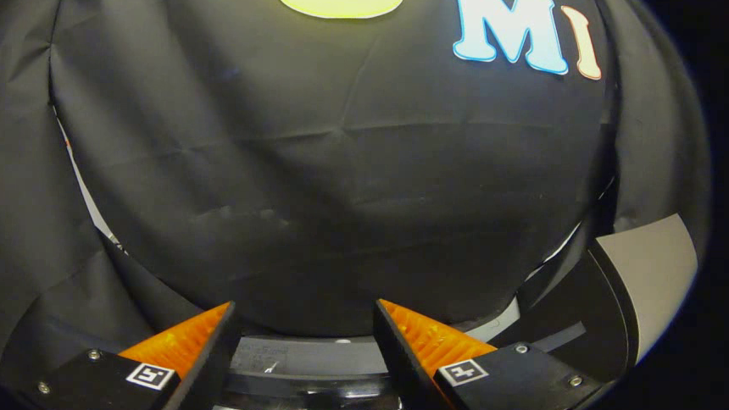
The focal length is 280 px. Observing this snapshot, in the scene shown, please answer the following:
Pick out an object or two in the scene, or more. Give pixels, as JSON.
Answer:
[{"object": "raised lid", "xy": [651, 286]}]

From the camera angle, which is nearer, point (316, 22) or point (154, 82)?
point (154, 82)

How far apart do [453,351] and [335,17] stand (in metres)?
0.61

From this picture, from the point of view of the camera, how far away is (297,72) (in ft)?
1.55

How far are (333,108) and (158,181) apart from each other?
1.352 feet

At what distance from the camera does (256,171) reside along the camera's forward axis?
0.55 meters

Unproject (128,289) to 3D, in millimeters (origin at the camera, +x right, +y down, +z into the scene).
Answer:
(-585, 263, 487)

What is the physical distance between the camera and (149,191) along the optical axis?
458mm

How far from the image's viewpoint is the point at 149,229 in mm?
495

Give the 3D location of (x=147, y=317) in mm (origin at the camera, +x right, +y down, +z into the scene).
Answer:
(-587, 382, 544)

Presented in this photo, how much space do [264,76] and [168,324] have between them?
82.2cm

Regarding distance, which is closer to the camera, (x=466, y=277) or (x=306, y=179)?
(x=306, y=179)

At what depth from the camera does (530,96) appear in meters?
0.59

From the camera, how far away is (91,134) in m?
0.33

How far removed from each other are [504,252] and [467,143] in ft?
1.52

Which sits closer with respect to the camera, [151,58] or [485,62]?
[151,58]

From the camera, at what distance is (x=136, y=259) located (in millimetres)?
527

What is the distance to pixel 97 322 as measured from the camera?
360 mm
